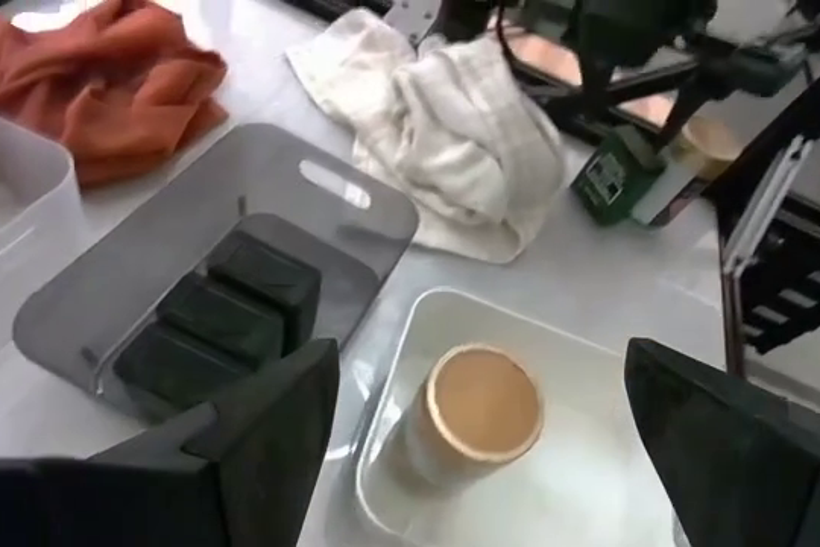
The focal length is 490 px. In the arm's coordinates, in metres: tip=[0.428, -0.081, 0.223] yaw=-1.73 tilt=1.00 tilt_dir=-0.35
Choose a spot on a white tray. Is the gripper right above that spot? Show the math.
White tray: at (579, 496)
Spot straight below the gripper: (363, 516)
Error right in the picture ~ 0.153 m
Error up in the picture ~ 0.029 m
Picture right, in the arm's axes = (cos(yaw), sin(yaw)) = (cos(-1.73), sin(-1.73)) = (-0.159, -0.987)
Picture up, in the arm's axes = (-sin(yaw), cos(yaw)) = (0.987, -0.159)
Move = error right * picture right + error up * picture up = 0.153 * (-0.159, -0.987) + 0.029 * (0.987, -0.159) = (0.004, -0.156) m
Goal = tip + move = (0.428, -0.081) + (0.004, -0.156) = (0.432, -0.237) m
Length of the move = sqrt(0.004**2 + (-0.156)**2) = 0.156 m
Lined up (within 0.02 m)? 0.156 >= 0.02, so no
